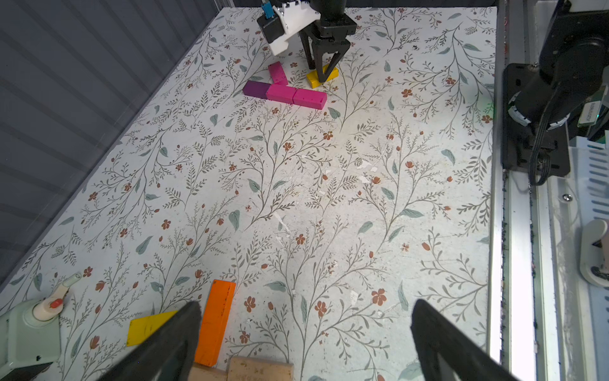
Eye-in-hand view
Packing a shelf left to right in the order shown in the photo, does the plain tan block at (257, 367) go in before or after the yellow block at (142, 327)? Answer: after
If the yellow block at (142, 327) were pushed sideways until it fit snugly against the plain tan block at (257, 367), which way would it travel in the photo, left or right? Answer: right
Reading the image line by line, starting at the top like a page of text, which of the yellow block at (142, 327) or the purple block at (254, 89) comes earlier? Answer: the purple block
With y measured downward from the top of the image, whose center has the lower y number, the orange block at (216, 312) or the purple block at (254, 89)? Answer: the purple block
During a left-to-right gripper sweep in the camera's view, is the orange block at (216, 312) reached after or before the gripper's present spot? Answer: before
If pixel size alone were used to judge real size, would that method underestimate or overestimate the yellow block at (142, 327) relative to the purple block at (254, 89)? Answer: overestimate
